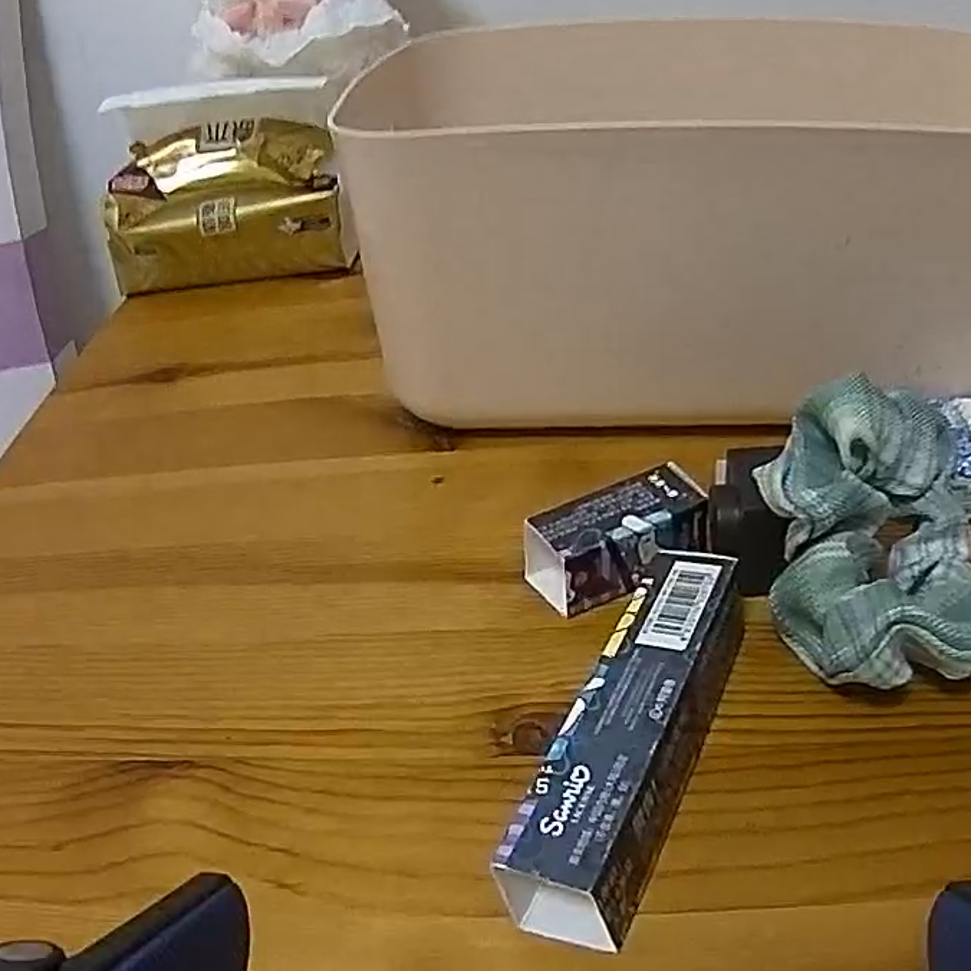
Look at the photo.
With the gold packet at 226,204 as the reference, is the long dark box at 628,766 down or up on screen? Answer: down
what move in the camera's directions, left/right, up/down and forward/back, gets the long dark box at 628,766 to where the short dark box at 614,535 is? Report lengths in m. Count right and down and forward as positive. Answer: [-0.002, -0.057, 0.064]
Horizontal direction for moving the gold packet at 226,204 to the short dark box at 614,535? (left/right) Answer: right
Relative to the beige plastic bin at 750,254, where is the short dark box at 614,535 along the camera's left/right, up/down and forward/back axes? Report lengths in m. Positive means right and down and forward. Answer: [-0.044, 0.091, -0.020]
